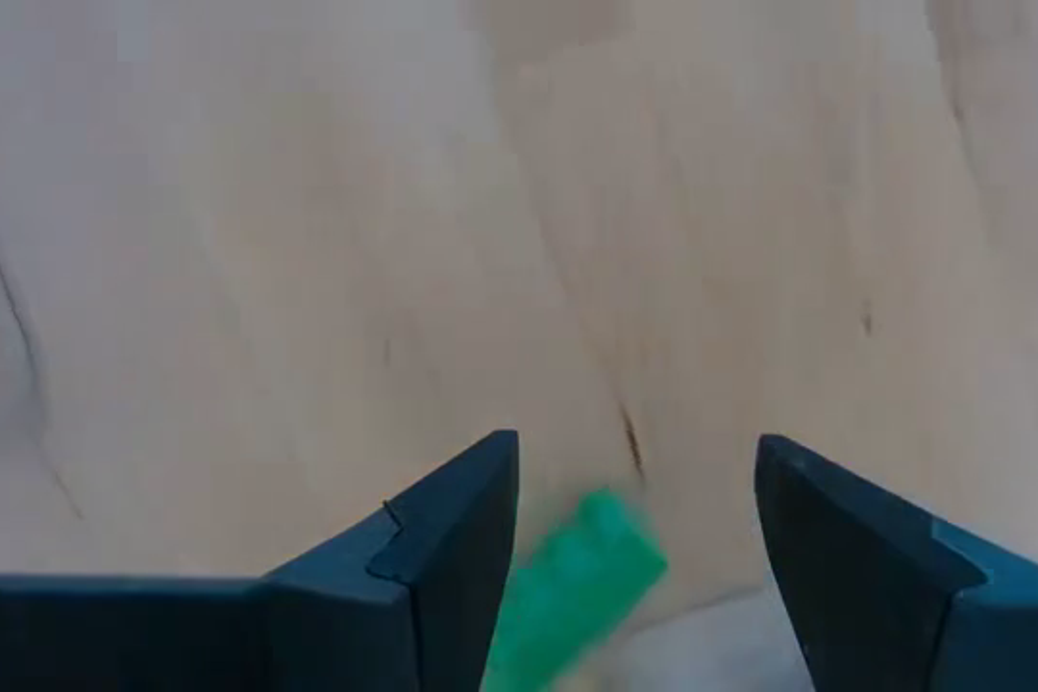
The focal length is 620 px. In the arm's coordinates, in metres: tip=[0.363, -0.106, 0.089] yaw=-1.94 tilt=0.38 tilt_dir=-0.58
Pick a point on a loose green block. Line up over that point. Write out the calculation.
Loose green block: at (579, 575)
Where the gripper would land: (591, 413)
Gap right in the image ~ -0.006 m
Gap up in the image ~ -0.052 m
Image right, in the arm's axes = (cos(yaw), sin(yaw)) = (cos(-1.94), sin(-1.94)) = (-0.361, -0.933)
Image up, in the arm's axes = (-sin(yaw), cos(yaw)) = (0.933, -0.361)
Move = gap right * image right + gap up * image up = -0.006 * (-0.361, -0.933) + (-0.052) * (0.933, -0.361) = (-0.046, 0.024) m
Target = tip + move = (0.363, -0.106) + (-0.046, 0.024) = (0.317, -0.082) m
Distance to move = sqrt((-0.046)**2 + 0.024**2) = 0.052 m
Lined up before the move (within 0.02 m)? 0.052 >= 0.02, so no
